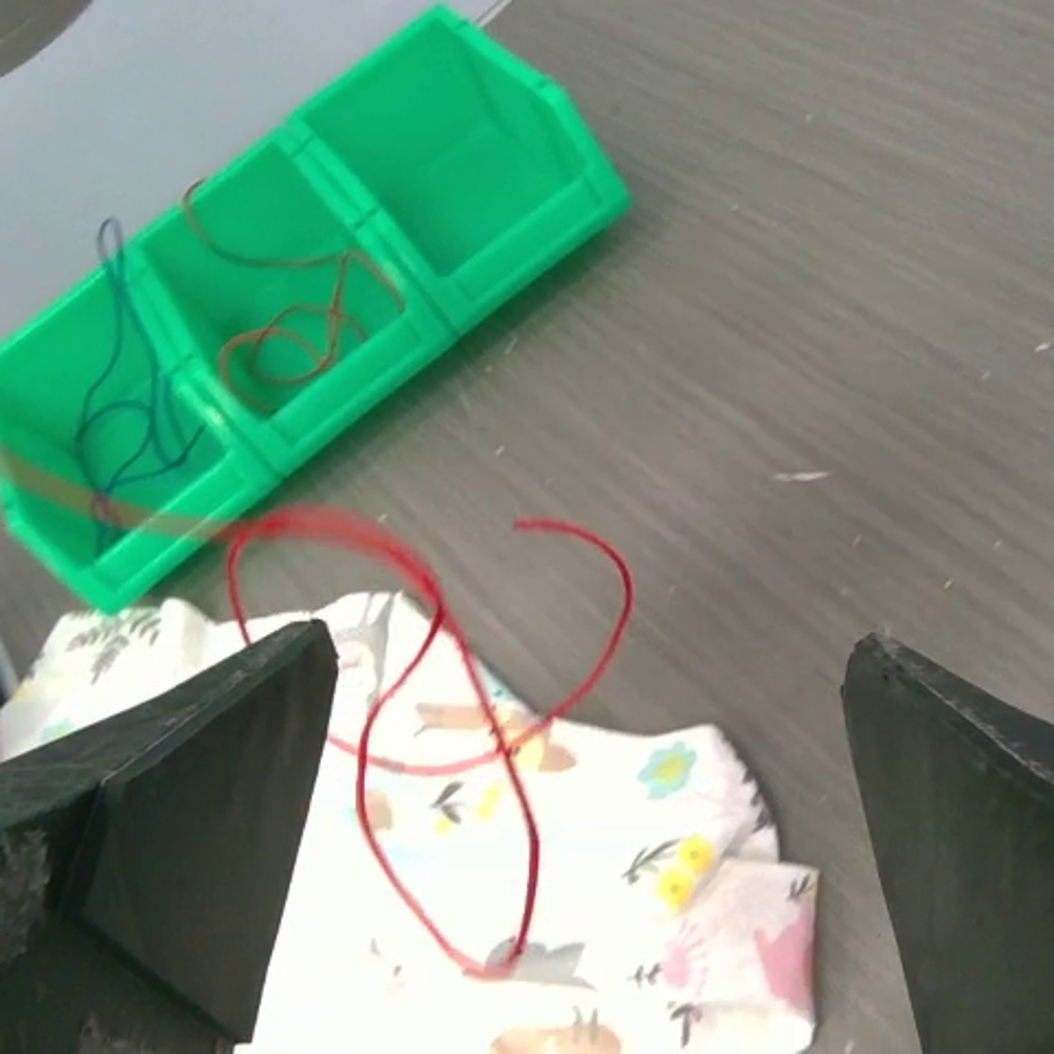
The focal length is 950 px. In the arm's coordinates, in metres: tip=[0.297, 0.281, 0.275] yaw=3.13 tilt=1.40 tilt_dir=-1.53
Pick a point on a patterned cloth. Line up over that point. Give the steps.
Patterned cloth: at (670, 956)
Going straight down, the gripper lands at: (785, 895)
Gap right in the picture ≈ -0.040 m
Gap up in the picture ≈ -0.021 m
Picture right, in the arm's axes = (cos(yaw), sin(yaw)) = (cos(3.13), sin(3.13)) = (-1.000, 0.012)
Picture up, in the arm's axes = (-sin(yaw), cos(yaw)) = (-0.012, -1.000)
Move = gap right * picture right + gap up * picture up = -0.040 * (-1.000, 0.012) + (-0.021) * (-0.012, -1.000) = (0.040, 0.021) m
Target = tip + move = (0.297, 0.281) + (0.040, 0.021) = (0.337, 0.302) m
Distance to move = sqrt(0.040^2 + 0.021^2) = 0.045 m
Lined up before moving (within 0.02 m)? 0.045 >= 0.02, so no
